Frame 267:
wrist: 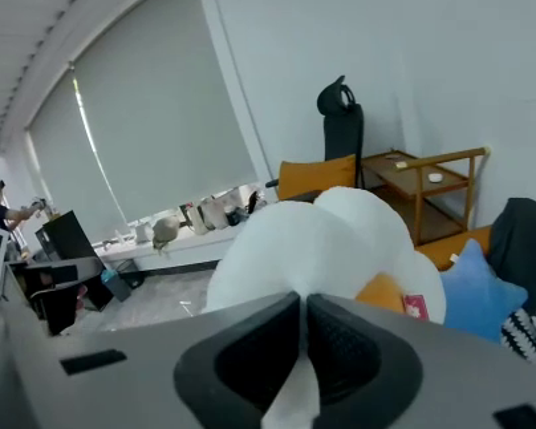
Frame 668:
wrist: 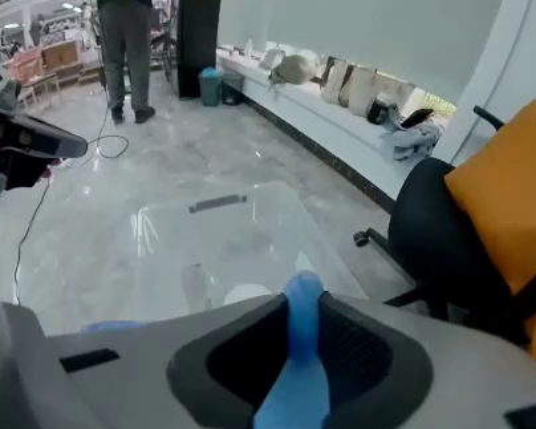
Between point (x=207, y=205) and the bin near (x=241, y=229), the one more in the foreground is point (x=207, y=205).
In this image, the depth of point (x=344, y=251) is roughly 79.2 centimetres.
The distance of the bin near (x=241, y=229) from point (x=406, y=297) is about 58.7 centimetres.
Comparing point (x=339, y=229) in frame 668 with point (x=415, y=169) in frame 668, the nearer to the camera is point (x=415, y=169) in frame 668.
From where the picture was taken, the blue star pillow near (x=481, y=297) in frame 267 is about 28.6 centimetres away.
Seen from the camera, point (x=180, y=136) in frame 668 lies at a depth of 132.0 centimetres.
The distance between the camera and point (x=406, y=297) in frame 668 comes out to 52.8 centimetres.
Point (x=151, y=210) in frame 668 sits 52.2 centimetres from the camera.
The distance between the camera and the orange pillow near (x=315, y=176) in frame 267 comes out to 83.6 centimetres.
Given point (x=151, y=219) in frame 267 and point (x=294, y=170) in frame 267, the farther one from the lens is point (x=151, y=219) in frame 267.
